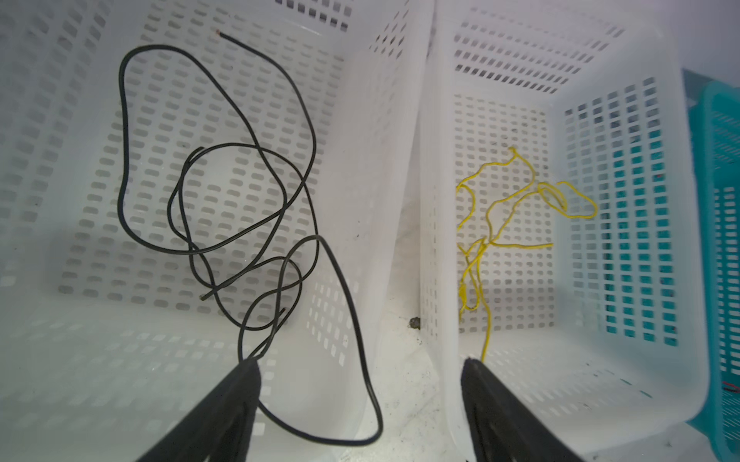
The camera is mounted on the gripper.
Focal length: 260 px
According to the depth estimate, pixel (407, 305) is 10.6 inches from the camera.
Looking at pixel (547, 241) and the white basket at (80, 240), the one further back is pixel (547, 241).
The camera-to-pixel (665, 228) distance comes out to 9.8 inches.
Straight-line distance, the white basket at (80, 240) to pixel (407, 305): 11.0 inches.
